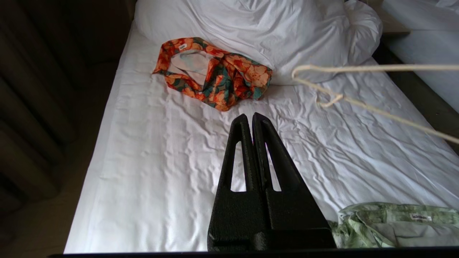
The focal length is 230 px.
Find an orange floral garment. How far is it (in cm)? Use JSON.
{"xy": [238, 77], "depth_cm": 80.3}
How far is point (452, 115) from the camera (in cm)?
132.7
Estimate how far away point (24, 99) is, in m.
1.057
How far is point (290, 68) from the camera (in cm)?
86.4
